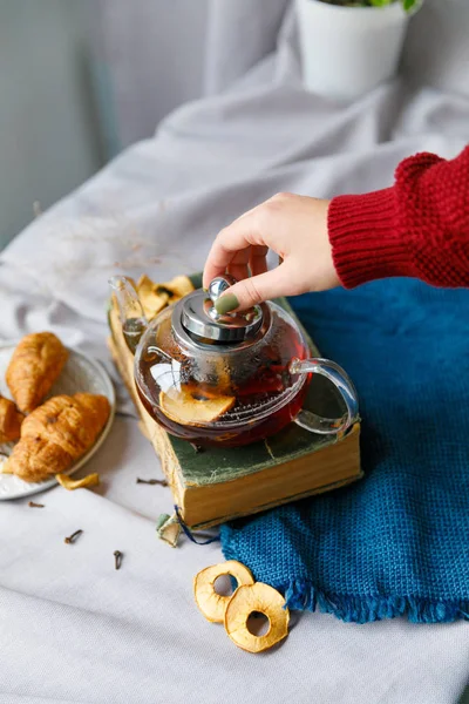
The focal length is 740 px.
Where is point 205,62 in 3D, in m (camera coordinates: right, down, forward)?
(-0.06, -0.58, 1.48)

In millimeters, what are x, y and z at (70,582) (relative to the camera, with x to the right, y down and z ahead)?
(-164, 232, 742)

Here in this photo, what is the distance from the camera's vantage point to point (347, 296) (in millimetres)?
1020

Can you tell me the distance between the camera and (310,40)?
1160 millimetres

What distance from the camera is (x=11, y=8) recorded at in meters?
1.29

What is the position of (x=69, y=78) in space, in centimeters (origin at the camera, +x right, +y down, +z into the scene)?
(-33, -55, 148)

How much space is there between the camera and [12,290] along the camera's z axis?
1055mm

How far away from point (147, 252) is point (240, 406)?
450 millimetres

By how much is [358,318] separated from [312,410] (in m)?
0.28

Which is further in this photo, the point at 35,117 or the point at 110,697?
the point at 35,117

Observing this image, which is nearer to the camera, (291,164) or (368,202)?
(368,202)

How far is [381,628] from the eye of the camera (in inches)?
27.5

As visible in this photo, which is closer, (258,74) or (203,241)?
(203,241)

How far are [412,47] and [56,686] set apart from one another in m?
1.09

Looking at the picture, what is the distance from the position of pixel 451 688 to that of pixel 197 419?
0.33 m

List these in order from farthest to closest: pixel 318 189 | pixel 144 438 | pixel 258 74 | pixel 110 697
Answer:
1. pixel 258 74
2. pixel 318 189
3. pixel 144 438
4. pixel 110 697

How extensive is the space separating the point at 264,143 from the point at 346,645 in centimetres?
80

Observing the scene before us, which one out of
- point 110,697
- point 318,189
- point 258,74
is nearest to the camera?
point 110,697

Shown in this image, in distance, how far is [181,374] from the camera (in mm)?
727

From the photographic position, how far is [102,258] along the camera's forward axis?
42.4 inches

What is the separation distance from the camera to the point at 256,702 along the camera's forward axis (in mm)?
646

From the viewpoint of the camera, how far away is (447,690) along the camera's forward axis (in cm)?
65

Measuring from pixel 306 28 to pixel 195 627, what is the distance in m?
0.90
